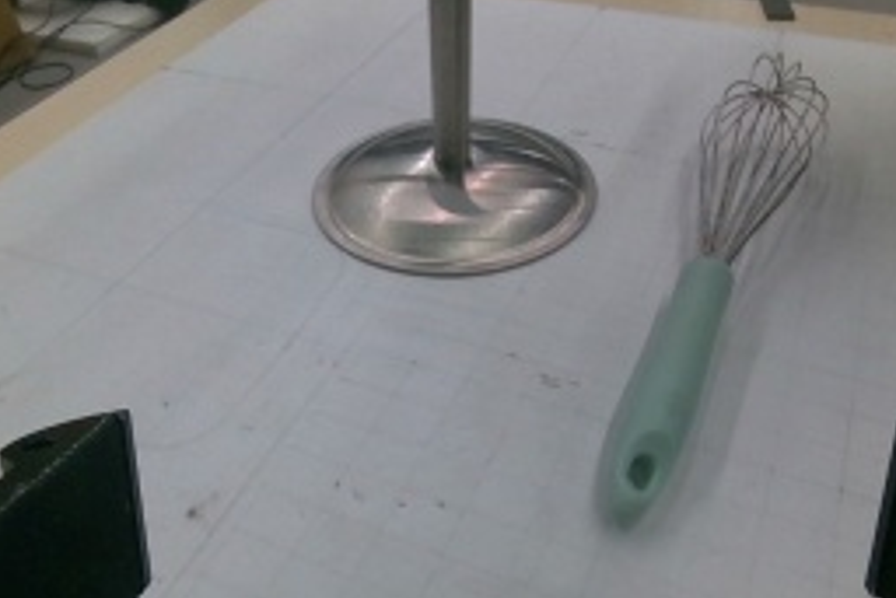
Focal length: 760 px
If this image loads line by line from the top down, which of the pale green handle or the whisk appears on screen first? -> The whisk.
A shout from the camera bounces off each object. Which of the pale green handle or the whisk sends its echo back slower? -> The whisk.
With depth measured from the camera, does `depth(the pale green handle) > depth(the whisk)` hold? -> No.
